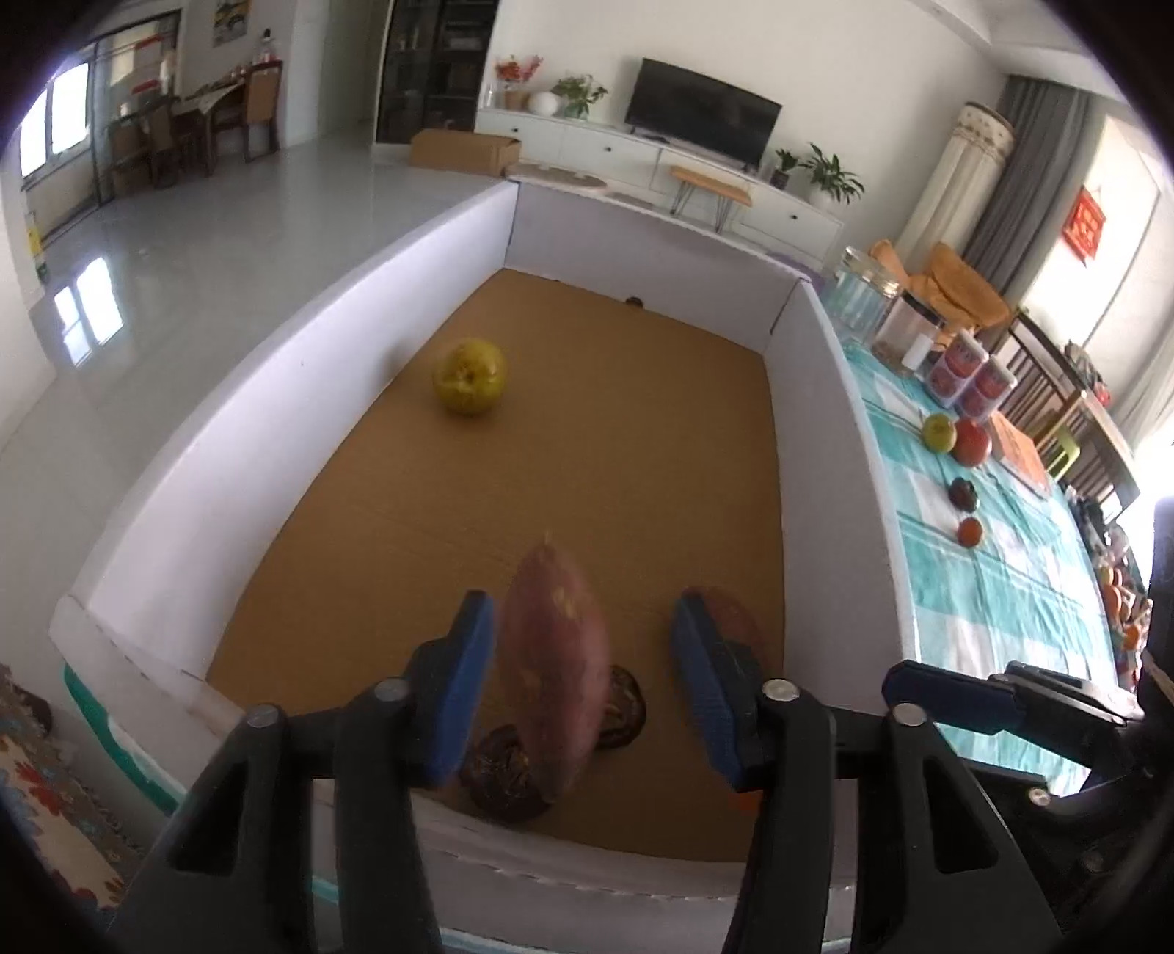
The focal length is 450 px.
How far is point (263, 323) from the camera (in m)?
1.159
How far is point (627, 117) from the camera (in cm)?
205.7
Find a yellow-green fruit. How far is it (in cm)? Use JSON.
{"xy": [470, 375], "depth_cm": 25.9}
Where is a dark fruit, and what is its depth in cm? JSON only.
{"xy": [963, 492], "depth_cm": 37.0}
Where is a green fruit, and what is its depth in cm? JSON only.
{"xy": [938, 430], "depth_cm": 41.2}
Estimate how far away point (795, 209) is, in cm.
212.3
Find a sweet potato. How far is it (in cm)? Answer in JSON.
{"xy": [558, 661], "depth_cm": 10.0}
